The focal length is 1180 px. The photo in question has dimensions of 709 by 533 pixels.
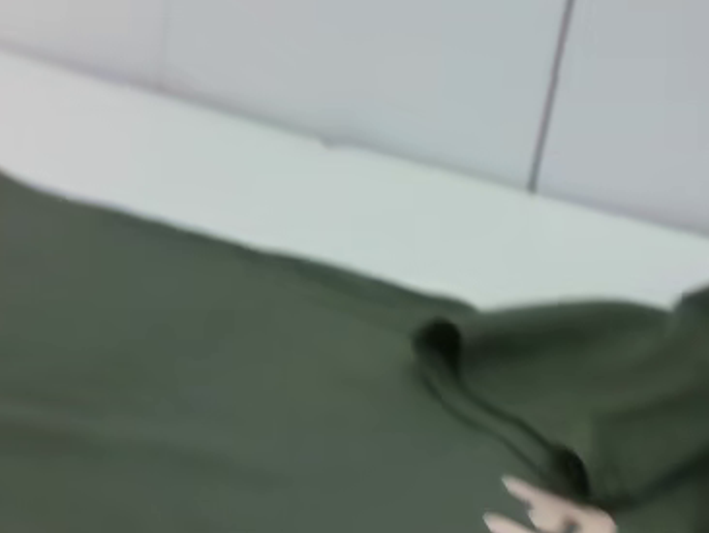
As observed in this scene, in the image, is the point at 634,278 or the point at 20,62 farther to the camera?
the point at 20,62

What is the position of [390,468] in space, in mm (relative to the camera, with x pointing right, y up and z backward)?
(15, -82, -479)

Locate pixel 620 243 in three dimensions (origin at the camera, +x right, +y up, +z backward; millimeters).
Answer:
(193, 17, -873)

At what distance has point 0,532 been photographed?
1.326 ft

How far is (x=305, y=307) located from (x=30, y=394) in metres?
0.169

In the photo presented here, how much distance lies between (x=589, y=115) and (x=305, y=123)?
260 millimetres

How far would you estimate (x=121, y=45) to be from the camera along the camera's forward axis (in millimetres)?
1143

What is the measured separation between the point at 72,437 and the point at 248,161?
1.632 feet

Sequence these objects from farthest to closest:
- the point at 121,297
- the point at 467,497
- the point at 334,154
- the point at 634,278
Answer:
the point at 334,154 → the point at 634,278 → the point at 121,297 → the point at 467,497

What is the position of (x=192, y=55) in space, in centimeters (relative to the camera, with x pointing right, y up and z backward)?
(-15.2, 19.9, -111.0)

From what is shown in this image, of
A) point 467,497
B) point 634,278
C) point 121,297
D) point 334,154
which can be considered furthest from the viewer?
point 334,154

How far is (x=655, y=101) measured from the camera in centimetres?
92.8

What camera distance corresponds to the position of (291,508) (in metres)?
0.440

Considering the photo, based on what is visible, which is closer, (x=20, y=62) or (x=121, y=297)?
(x=121, y=297)

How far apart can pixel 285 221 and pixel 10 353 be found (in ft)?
0.972

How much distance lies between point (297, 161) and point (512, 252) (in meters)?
0.233

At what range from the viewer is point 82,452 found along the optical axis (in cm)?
46.4

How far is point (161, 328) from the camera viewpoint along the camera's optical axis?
590 millimetres

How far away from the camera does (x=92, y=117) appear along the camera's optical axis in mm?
1010

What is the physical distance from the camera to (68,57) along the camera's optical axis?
1.175 m

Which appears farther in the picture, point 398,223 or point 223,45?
point 223,45

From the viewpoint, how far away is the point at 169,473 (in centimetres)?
45.7

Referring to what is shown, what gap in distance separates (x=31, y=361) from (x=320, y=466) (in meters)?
0.154
